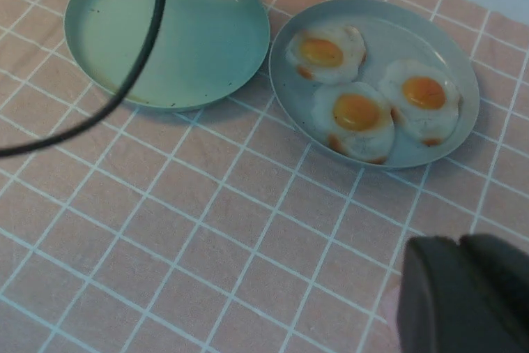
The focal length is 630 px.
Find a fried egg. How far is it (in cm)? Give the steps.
Location: (350, 109)
Endpoints: (313, 122), (392, 122)
Span in pixels = 392 − 313 = 79 px
True span ≈ 6.9 cm
Distance from the camera = focal length × true span ÷ span in pixels = 630 × 6.9 ÷ 79 = 55.0 cm
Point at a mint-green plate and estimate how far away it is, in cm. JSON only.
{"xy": [208, 55], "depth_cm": 58.4}
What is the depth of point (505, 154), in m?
0.554
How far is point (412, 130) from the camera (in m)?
0.551
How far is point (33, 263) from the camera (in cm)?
46.4
